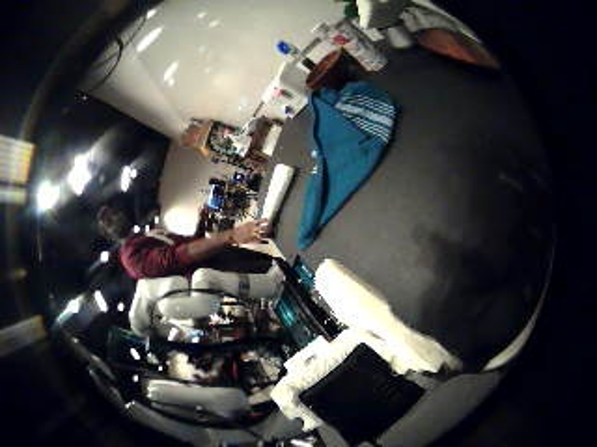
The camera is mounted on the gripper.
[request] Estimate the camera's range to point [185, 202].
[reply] 5050 mm
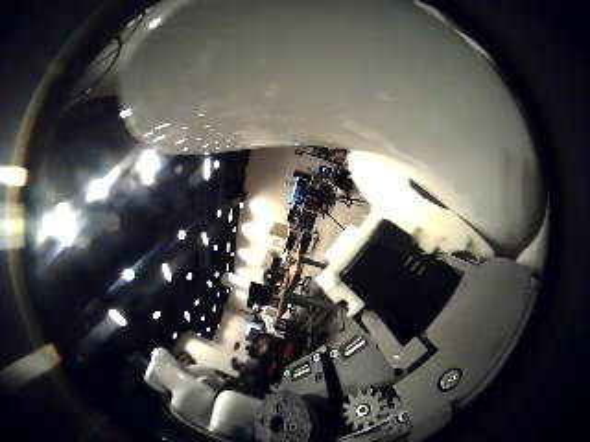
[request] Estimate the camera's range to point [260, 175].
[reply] 6299 mm
